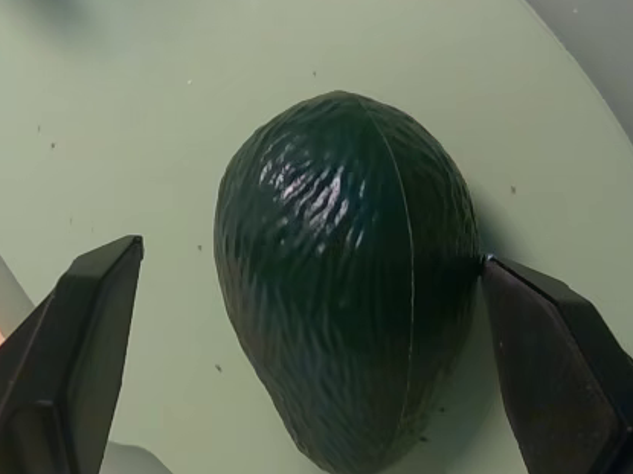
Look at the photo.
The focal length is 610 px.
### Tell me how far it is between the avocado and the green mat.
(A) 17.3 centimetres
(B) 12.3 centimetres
B

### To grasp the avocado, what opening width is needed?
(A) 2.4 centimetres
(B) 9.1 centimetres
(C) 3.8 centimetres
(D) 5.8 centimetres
D

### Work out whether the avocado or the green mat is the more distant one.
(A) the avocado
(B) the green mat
B

